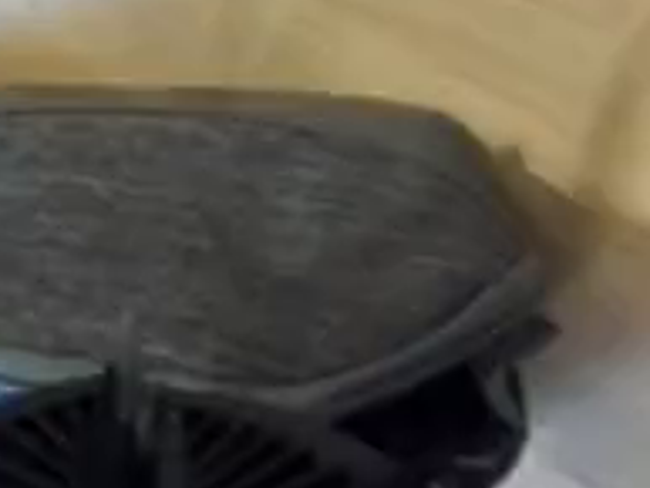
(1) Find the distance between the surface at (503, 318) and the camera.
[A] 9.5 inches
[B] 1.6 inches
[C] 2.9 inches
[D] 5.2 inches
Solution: A
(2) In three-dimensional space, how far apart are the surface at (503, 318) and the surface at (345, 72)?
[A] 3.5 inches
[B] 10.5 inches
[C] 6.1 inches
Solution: A
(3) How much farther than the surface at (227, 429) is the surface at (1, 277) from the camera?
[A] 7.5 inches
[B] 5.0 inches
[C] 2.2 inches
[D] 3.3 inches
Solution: D
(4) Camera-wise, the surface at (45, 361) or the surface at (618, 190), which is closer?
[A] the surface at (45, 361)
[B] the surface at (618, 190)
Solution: A
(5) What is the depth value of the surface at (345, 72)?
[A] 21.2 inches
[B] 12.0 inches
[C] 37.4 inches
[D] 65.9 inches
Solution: B
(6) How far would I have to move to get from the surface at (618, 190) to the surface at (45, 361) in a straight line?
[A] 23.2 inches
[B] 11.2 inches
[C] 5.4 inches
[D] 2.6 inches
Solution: C
